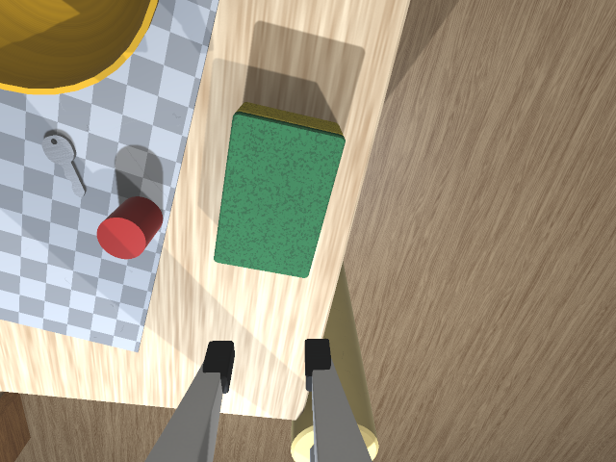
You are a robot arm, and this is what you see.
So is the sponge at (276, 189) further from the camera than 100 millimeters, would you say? yes
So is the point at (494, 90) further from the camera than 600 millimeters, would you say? yes
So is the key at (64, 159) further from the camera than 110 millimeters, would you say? yes
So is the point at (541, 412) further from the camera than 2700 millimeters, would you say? no
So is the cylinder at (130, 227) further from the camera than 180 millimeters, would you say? yes
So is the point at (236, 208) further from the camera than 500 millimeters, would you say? no
